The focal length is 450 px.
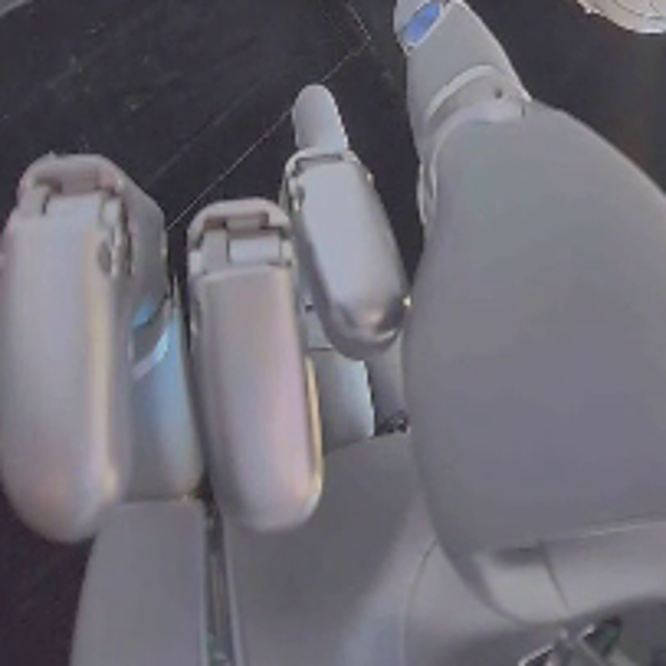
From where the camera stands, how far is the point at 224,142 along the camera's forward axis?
2.494 feet

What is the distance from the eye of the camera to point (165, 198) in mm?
714

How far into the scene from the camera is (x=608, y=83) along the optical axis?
736 mm

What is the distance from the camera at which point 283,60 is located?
807 millimetres

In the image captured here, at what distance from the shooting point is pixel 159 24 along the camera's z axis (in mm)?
687

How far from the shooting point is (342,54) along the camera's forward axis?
0.87 metres

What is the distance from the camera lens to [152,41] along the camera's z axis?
0.68 meters

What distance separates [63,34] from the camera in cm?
61.1

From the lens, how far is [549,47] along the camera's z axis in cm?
74.7
